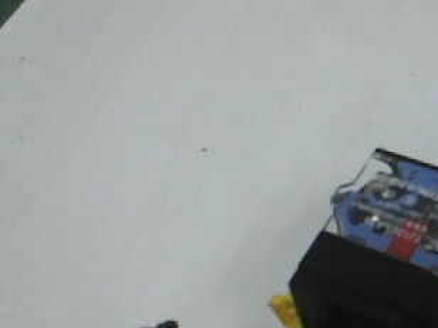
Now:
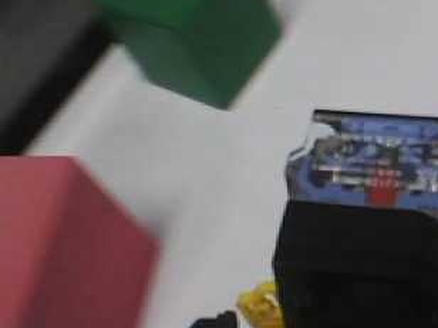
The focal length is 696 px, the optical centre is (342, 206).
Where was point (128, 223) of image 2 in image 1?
out of view
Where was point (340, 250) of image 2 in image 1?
moved
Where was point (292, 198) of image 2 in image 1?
on the gripper
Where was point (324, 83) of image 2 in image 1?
[93, 27]
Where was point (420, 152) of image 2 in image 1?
moved
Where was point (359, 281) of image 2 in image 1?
moved
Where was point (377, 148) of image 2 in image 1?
moved
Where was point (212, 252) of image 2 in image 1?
out of view
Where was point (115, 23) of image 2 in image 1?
out of view
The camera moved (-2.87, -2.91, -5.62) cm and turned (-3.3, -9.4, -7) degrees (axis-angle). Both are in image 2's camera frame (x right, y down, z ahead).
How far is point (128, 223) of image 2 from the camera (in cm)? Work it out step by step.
In image 1: out of view, so can't triangulate
Depth ~ 25.4 cm
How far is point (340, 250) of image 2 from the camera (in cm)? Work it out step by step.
In image 1: it moved, so can't triangulate
Depth ~ 11.2 cm
